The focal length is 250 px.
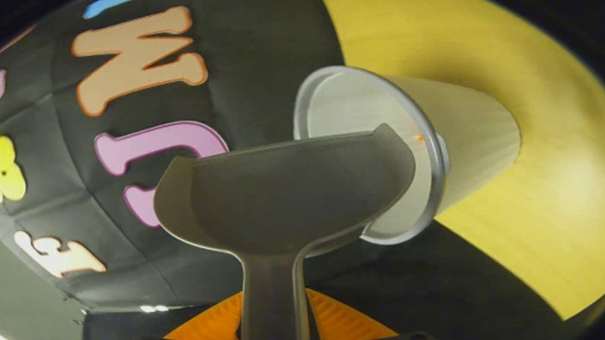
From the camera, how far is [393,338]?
0.061 m

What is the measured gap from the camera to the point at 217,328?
0.246 feet

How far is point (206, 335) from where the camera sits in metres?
0.069

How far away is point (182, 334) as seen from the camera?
0.067 m

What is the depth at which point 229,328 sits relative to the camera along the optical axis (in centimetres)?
7.6

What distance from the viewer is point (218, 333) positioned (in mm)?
71

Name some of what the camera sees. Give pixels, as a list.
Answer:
- white garbage bin (469, 134)
- grey dustpan (281, 192)
